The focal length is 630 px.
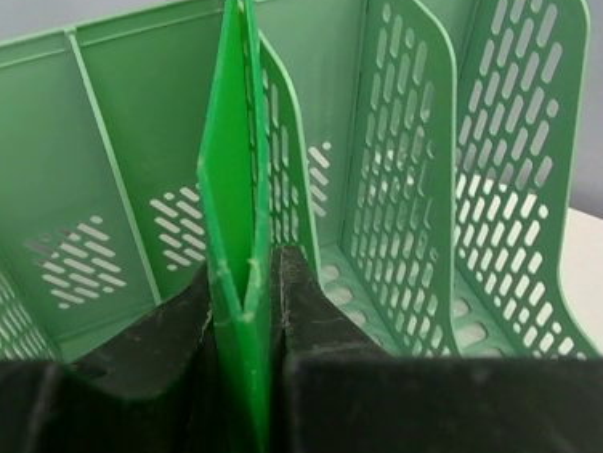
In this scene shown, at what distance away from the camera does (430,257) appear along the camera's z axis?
38.0 centimetres

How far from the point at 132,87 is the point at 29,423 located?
0.30 metres

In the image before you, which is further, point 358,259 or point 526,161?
point 358,259

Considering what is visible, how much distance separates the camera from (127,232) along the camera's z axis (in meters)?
0.40

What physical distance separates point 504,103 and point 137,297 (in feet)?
0.93

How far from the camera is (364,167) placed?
41.6 centimetres

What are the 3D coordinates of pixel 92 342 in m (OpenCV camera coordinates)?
(-0.148, 0.082, 0.445)

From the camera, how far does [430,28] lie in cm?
29.0

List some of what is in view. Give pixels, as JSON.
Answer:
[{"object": "thin green plastic folder", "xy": [239, 166]}]

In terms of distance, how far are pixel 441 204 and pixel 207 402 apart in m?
0.28

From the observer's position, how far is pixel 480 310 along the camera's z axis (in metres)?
0.49

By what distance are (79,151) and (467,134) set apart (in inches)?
9.69

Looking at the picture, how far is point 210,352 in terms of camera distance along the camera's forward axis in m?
0.09

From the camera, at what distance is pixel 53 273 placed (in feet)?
1.27

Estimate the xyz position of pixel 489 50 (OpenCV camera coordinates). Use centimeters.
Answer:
(11.1, -10.3, 36.7)

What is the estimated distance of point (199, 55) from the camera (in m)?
0.31

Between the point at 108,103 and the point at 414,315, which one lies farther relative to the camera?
the point at 414,315
